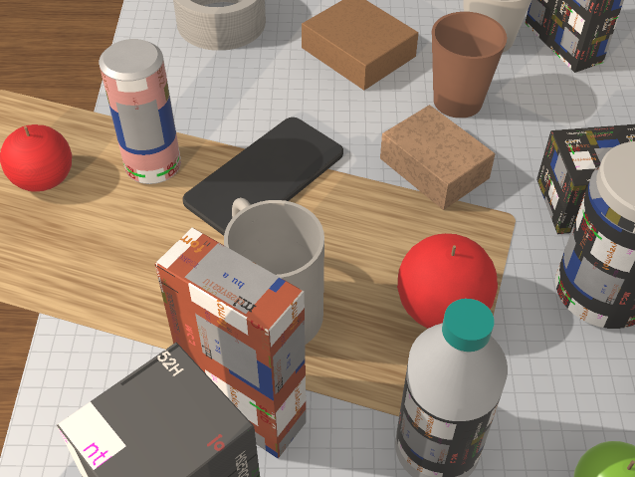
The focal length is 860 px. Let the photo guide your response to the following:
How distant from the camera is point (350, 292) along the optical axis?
736 mm

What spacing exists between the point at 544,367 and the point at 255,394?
9.83 inches

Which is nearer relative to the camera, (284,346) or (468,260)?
(284,346)

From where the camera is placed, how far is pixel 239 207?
68.3cm

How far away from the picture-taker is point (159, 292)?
73.6 centimetres

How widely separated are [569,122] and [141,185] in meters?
0.433

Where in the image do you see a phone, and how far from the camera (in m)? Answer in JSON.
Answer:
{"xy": [265, 171], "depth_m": 0.814}

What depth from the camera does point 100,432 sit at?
0.442m

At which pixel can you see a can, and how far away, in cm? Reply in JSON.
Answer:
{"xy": [141, 110], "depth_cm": 73.7}

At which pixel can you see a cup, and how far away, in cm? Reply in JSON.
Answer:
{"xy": [464, 73], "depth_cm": 81.8}

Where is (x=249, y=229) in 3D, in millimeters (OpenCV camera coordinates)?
(-54, -7, 678)

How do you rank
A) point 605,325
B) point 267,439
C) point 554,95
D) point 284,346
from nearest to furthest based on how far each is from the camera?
1. point 284,346
2. point 267,439
3. point 605,325
4. point 554,95

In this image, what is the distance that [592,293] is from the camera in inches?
26.89

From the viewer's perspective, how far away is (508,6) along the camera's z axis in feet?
2.879

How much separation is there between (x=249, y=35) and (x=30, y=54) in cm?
130.0

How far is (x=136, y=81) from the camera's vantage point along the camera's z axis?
71.3 centimetres

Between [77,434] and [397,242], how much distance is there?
394 mm

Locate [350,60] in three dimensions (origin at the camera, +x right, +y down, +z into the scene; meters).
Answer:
(0.035, -0.185, 0.887)

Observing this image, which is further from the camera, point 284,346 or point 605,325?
point 605,325

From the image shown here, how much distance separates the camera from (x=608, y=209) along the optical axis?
62.4cm
